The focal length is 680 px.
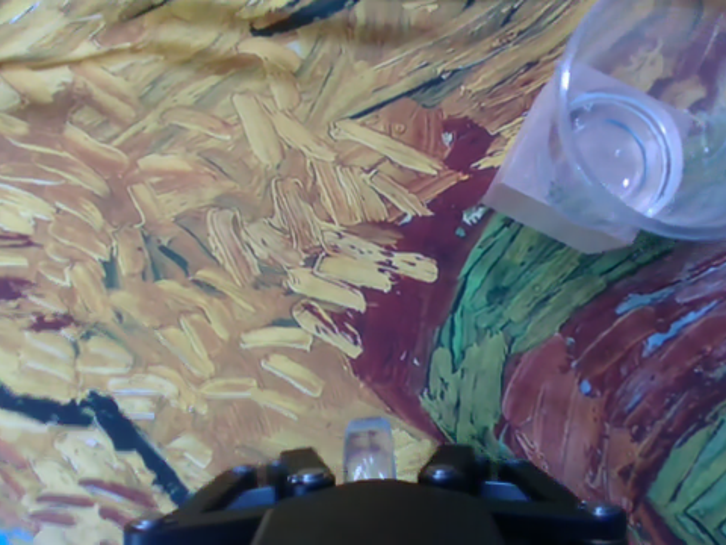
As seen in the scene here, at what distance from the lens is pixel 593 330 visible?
0.331m

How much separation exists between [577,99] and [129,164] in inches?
8.49

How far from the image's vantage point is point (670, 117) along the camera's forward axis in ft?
0.892

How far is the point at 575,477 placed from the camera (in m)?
0.327

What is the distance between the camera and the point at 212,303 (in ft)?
1.117

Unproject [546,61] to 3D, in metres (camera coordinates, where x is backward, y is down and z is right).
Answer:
(-0.337, -0.105, 0.091)

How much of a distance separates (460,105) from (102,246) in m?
0.191

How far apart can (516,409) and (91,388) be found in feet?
0.680

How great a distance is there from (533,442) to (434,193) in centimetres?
13.1

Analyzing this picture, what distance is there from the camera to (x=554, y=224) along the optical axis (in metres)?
0.308

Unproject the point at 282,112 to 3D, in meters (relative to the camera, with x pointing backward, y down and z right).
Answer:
(-0.344, -0.080, -0.040)

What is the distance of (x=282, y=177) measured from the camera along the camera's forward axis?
0.343m

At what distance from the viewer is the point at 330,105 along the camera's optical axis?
0.343 meters

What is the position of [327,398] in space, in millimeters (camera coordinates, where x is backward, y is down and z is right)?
(-335, 62, -17)

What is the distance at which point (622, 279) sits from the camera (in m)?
0.332

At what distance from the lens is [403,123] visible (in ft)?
1.119

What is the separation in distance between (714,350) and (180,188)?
0.274 meters

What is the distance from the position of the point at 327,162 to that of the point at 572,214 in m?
0.128
